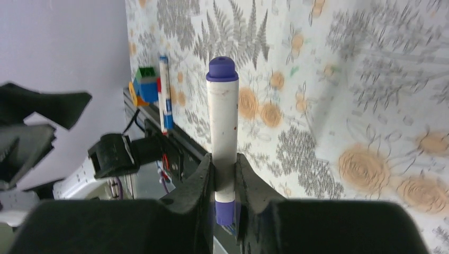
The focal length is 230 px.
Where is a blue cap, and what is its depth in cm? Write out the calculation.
Pixel: (222, 73)
Edge pixels: (209, 69), (234, 69)
Apparent span = 234 - 209 = 25 px
Real span ≈ 1.0 cm
Distance = focal length · real span / apparent span = 230 · 1.0 / 25 = 9.2 cm
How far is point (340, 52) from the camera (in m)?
0.186
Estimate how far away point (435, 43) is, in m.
0.140
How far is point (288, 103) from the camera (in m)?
0.237
